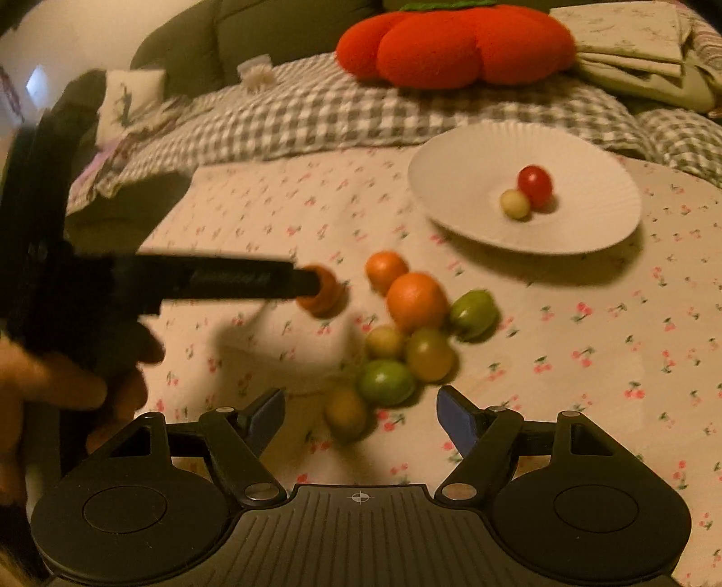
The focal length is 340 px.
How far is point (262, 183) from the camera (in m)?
0.42
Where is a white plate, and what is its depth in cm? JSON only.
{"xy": [460, 174], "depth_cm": 29.5}
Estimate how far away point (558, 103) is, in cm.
30.9
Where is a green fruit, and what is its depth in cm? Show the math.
Position in the image: (384, 382)
Endpoints: (362, 371), (410, 395)
Apparent size = sqrt((410 - 362)**2 + (395 - 371)**2) = 54 px
True size ~ 3.2 cm
Depth = focal length * true size / apparent size = 340 * 3.2 / 54 = 20.1 cm
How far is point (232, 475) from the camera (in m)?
0.06
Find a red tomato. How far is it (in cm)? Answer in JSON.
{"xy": [535, 182], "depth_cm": 24.8}
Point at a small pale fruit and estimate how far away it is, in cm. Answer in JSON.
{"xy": [515, 204], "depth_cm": 25.3}
